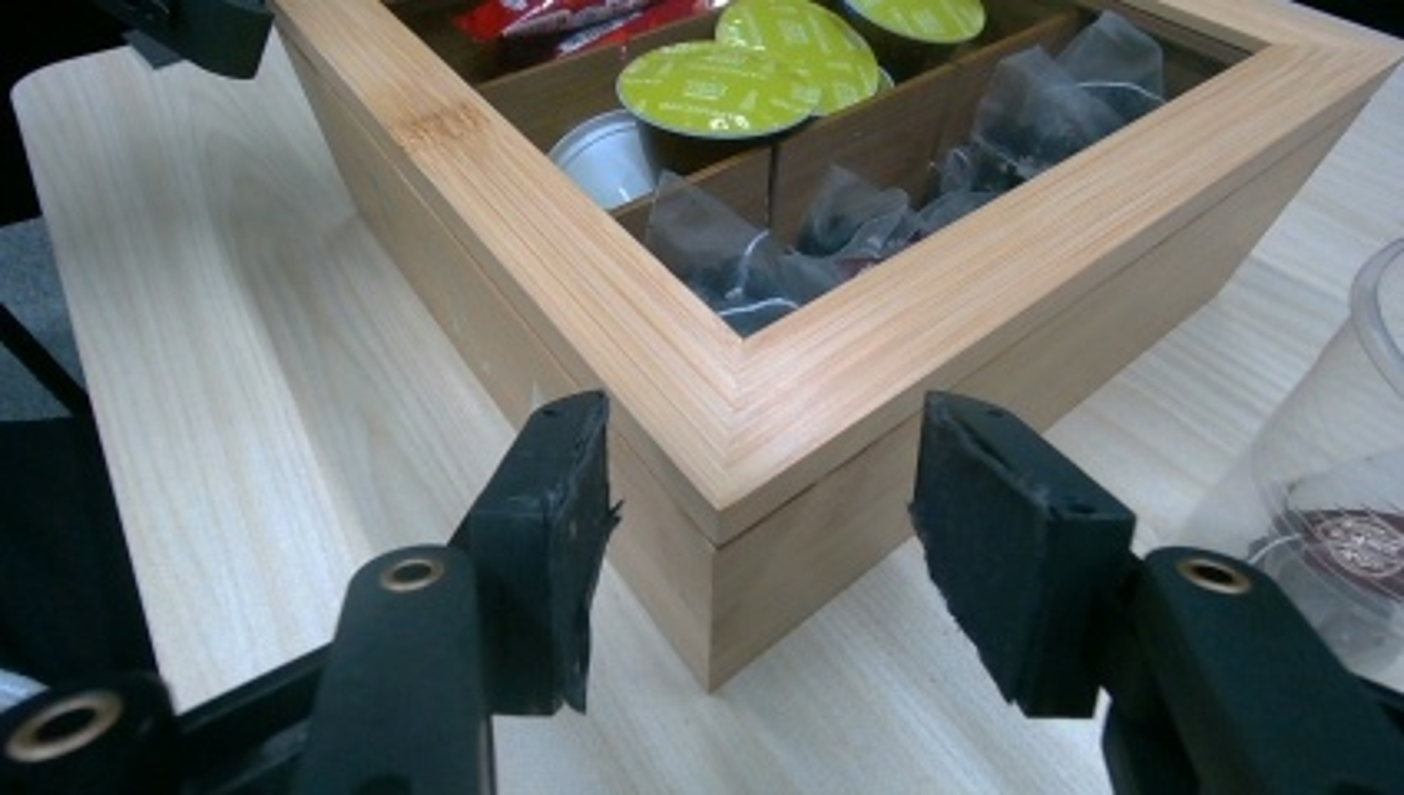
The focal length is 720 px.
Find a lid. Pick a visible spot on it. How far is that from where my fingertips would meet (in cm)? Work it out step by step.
Where the fingertips would meet: pixel (757, 438), depth ≈ 11.2 cm
Lid: pixel (710, 91), depth ≈ 18.3 cm
Ahead = object depth - fingertip depth = 18.3 - 11.2 = 7.1 cm
Right of the fingertips ≈ -0.6 cm
Down from the fingertips ≈ -8.5 cm
Distance = √(ahead² + right² + down²) = √(7.1² + (-0.6)² + (-8.5)²) = 11.1 cm
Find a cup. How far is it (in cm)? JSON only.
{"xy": [1303, 511], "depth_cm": 13.7}
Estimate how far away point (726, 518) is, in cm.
10.5
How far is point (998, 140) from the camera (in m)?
0.201
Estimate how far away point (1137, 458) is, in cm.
21.2
